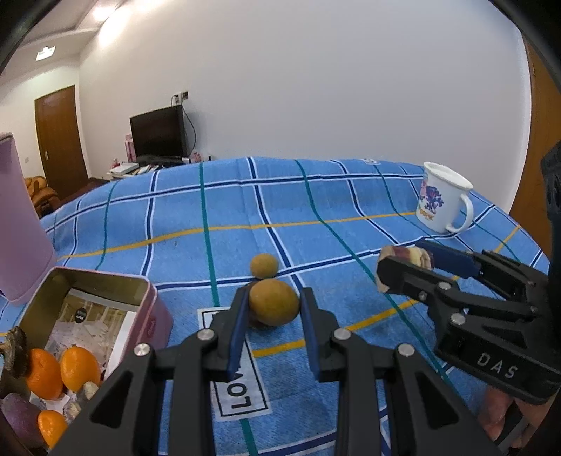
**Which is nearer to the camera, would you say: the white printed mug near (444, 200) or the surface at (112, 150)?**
white printed mug near (444, 200)

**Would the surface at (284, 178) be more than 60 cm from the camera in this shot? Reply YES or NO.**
NO

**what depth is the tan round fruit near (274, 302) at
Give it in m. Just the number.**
0.107

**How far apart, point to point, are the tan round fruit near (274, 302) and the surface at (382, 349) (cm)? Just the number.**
5.8

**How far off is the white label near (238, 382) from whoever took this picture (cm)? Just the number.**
12.2

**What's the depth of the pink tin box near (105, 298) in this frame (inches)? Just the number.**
6.4

